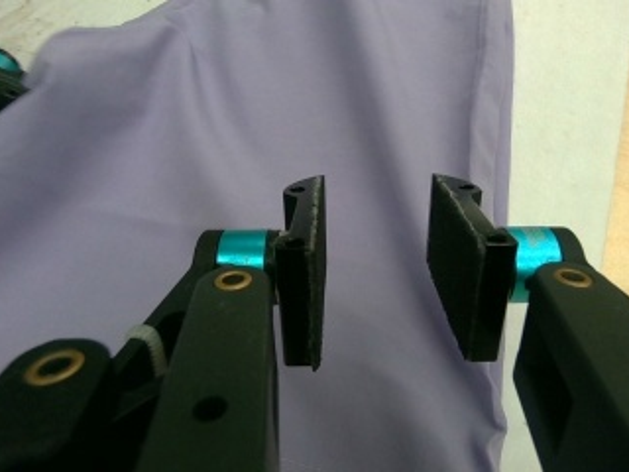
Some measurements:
In the real scene, pixel x=44, y=280 and the cloth at x=225, y=128 are separated by 3.9 inches, point to point.
Seen from the camera, the cloth at x=225, y=128 lies at a depth of 8.1 inches.
In camera coordinates, pixel x=266, y=156 has a depth of 7.6 inches.
Pixel x=287, y=390 and pixel x=266, y=156 are 4.0 inches apart.
The camera sees pixel x=413, y=160 at a depth of 7.2 inches.
The segment joining pixel x=413, y=160 and pixel x=604, y=95 has a length of 4.0 inches.
